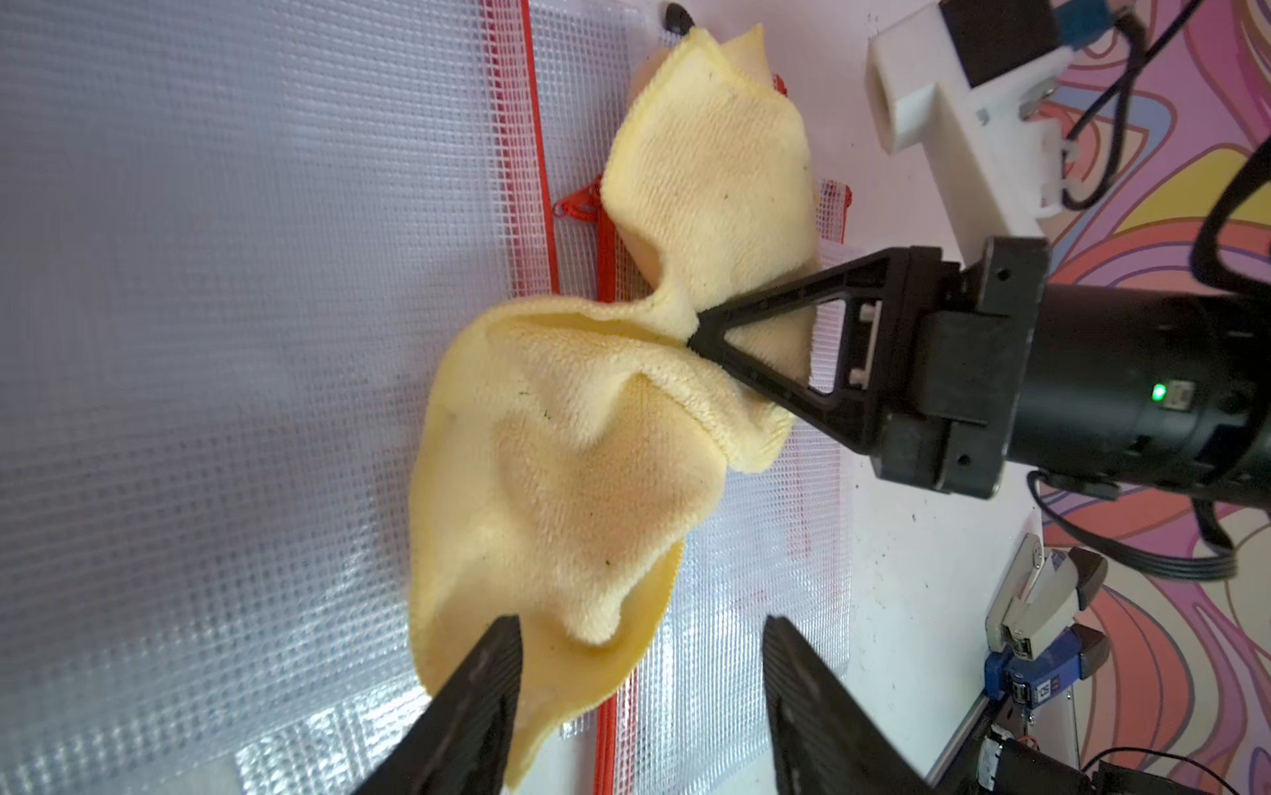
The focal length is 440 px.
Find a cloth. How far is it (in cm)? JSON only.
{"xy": [584, 447], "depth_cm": 14.6}
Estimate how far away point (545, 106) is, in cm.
16.0
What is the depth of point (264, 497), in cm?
11.6
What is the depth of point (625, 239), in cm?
16.4
